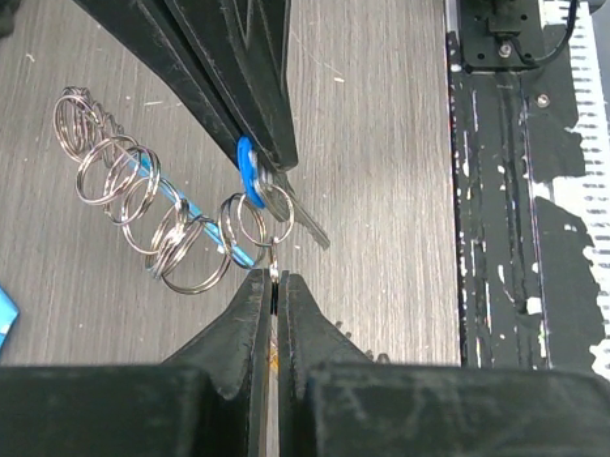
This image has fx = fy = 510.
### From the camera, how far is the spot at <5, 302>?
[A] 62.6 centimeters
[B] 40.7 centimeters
B

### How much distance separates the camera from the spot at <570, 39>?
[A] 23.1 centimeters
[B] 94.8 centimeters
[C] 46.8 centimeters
C

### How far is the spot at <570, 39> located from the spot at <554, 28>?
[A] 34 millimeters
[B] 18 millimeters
B

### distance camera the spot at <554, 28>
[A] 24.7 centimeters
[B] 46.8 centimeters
B

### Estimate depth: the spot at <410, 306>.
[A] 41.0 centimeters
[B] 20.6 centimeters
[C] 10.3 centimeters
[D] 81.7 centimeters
A

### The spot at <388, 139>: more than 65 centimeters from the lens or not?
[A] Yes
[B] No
B

